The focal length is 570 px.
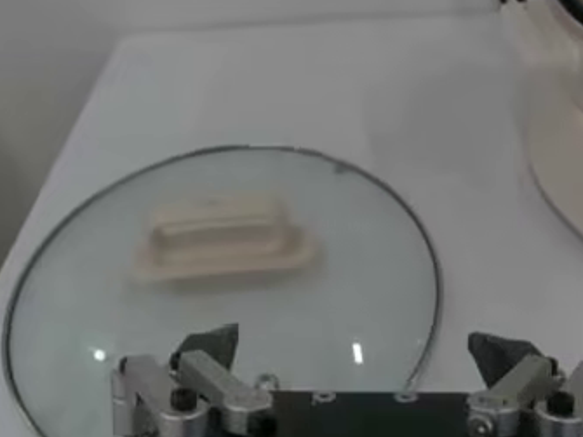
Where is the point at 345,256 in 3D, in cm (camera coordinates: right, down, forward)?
(3.8, 2.6, 39.7)

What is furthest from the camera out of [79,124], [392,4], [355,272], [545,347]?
[392,4]

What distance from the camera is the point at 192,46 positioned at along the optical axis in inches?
24.96

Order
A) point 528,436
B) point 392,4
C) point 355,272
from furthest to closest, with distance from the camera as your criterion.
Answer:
point 392,4 > point 355,272 > point 528,436

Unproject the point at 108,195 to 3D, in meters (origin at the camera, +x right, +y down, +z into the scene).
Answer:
(-0.142, -0.018, 0.455)

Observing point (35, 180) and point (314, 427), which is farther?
point (35, 180)

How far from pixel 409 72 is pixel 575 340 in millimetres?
323

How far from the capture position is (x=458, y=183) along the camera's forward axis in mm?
451

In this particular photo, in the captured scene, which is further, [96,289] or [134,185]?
[134,185]

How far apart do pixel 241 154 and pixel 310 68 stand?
0.159m

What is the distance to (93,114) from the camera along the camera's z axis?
0.554m

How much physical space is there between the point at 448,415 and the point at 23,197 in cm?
80.4

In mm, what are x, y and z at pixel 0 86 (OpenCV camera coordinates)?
(-353, -161, 711)

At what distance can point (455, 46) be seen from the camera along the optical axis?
1.975ft

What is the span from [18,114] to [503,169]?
1.956 feet

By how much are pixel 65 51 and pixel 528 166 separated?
0.534 m

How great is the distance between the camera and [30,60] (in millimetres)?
688

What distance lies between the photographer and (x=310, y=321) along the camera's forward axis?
362 millimetres

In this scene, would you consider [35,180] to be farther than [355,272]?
Yes

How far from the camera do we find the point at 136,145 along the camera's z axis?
1.682ft

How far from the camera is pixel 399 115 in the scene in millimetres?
521

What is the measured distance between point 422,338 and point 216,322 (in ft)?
0.420

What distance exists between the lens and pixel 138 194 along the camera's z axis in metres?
0.454
